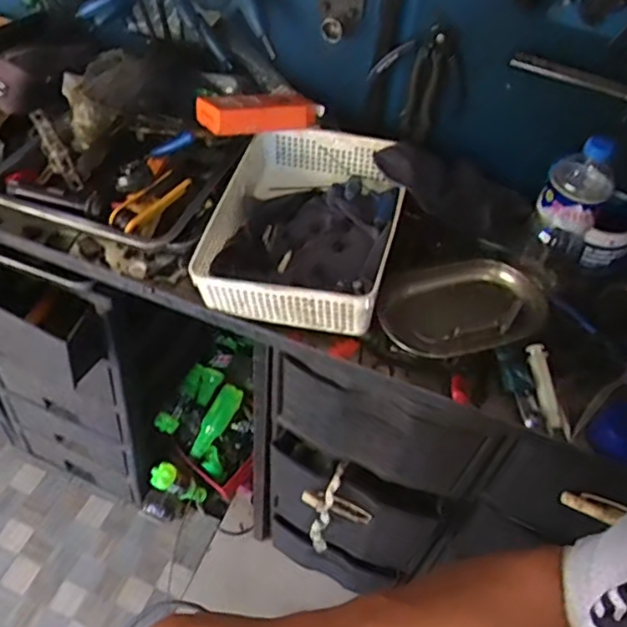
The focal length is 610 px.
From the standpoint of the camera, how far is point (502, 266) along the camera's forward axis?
0.84m

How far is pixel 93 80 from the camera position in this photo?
34.75 inches

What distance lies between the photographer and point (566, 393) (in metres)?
0.77

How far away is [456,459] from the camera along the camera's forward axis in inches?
34.63

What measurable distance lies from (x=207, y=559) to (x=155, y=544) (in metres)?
0.14

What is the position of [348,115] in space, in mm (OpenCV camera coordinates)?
(59, -337, 1032)

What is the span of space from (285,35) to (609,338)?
27.23 inches

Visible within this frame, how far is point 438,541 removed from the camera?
1.12m

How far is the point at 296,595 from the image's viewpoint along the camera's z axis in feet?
4.71

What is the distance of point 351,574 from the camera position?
1.31 metres

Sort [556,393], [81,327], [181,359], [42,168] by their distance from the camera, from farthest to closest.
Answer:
[181,359] > [81,327] > [42,168] > [556,393]

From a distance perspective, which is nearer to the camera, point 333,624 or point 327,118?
point 333,624

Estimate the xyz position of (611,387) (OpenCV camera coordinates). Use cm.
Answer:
(37.7, 9.4, 76.6)

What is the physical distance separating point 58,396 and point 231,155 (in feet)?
2.26

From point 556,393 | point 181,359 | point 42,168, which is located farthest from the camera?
point 181,359

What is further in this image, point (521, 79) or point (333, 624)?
point (521, 79)

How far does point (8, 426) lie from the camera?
146.5 cm

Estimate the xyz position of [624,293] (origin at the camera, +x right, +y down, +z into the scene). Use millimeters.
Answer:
(443, -29, 863)

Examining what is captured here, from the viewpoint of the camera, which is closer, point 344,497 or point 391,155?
point 391,155

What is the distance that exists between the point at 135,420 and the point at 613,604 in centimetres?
109.8

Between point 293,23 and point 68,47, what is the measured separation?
417mm

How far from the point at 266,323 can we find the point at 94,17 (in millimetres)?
550

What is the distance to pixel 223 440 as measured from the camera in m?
1.45
